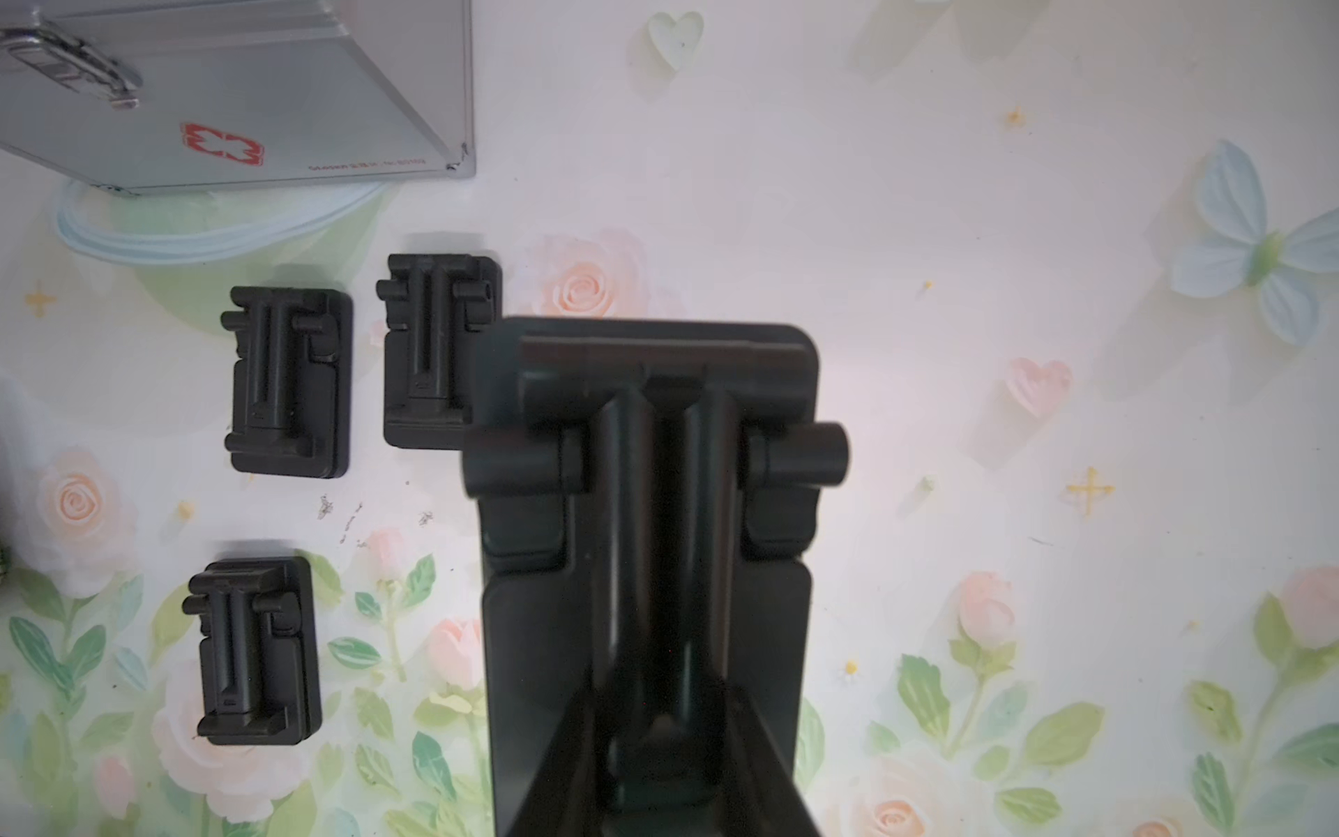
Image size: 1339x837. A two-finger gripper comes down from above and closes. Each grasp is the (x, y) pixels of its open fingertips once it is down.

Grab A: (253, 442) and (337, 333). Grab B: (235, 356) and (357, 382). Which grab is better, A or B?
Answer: B

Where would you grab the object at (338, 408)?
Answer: [[231, 382], [359, 393]]

